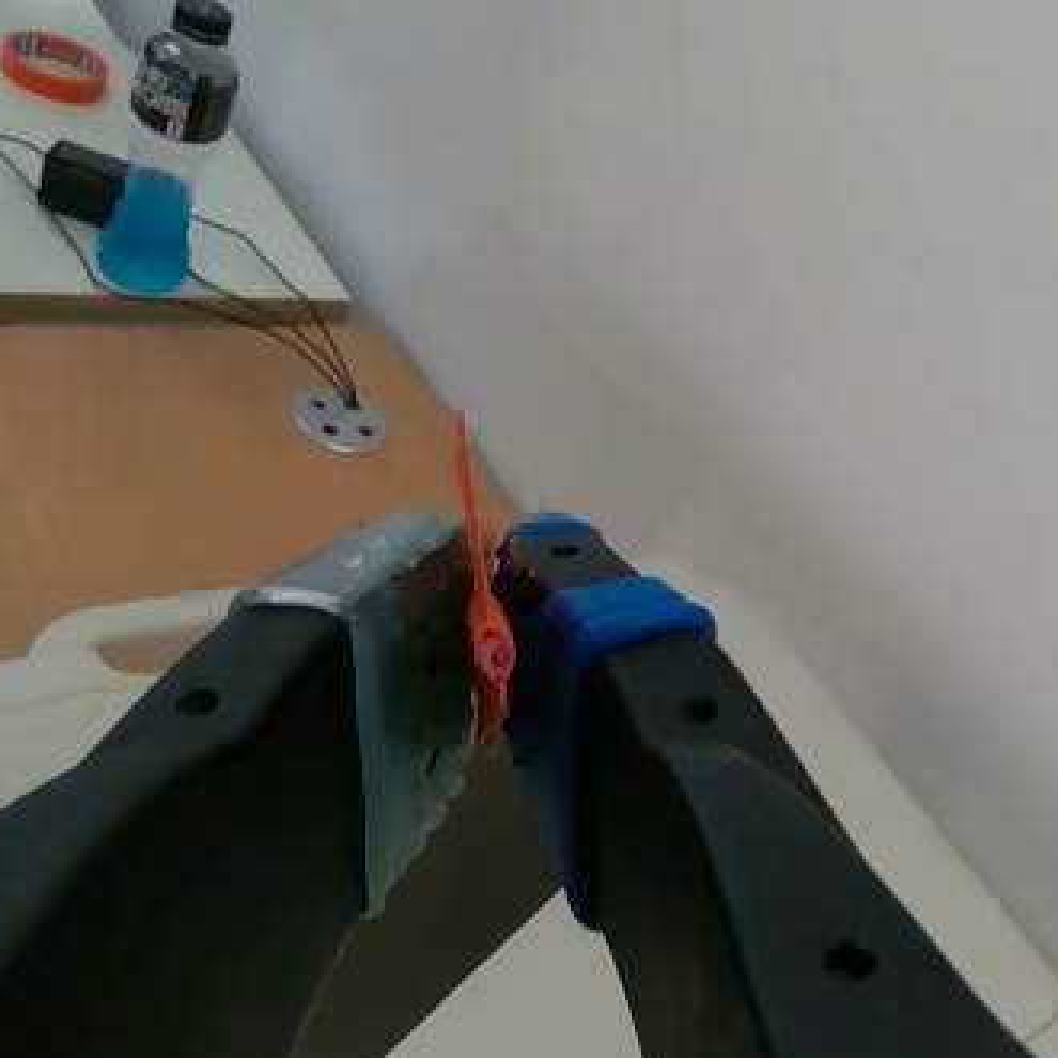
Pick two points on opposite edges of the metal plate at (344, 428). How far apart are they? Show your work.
True size ≈ 7.4 cm
Edges: (293, 410), (386, 436)
Size in the image = √((386 − 293)² + (436 − 410)²) = 97 px
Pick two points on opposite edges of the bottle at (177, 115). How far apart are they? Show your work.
True size ≈ 22.3 cm
Edges: (130, 289), (208, 1)
Size in the image = √((208 − 130)² + (289 − 1)²) = 298 px
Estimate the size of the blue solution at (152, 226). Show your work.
True size ≈ 9.0 cm
Edges: (131, 289), (169, 176)
Size in the image = √((169 − 131)² + (289 − 176)²) = 119 px
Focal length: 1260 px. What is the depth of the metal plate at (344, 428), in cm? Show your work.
Depth = focal length × true size ÷ size in the image = 1260 × 7.4 ÷ 97 = 96.1 cm
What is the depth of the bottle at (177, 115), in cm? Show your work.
Depth = focal length × true size ÷ size in the image = 1260 × 22.3 ÷ 298 = 94.3 cm
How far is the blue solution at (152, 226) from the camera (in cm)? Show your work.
Depth = focal length × true size ÷ size in the image = 1260 × 9.0 ÷ 119 = 95.3 cm
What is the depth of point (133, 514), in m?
0.833
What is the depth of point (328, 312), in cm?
107.7
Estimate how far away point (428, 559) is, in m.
0.117
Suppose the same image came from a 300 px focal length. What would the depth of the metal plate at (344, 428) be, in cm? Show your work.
Depth = focal length × true size ÷ size in the image = 300 × 7.4 ÷ 97 = 22.9 cm
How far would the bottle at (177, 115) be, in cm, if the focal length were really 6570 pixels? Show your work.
Depth = focal length × true size ÷ size in the image = 6570 × 22.3 ÷ 298 = 491.6 cm
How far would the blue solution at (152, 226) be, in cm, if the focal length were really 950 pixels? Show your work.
Depth = focal length × true size ÷ size in the image = 950 × 9.0 ÷ 119 = 71.8 cm
